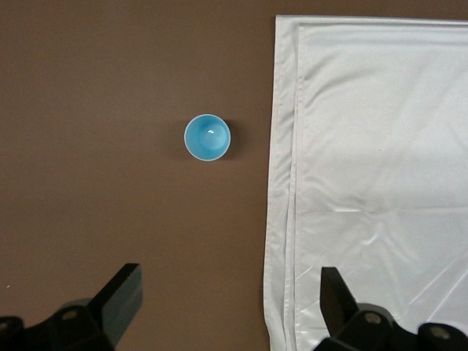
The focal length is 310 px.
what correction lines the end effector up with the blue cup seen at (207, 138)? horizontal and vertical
left 7.3 cm / up 7.6 cm
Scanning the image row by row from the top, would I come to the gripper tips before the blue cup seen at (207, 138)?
no
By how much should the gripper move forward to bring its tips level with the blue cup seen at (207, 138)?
42.3 cm
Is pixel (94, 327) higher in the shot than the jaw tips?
no
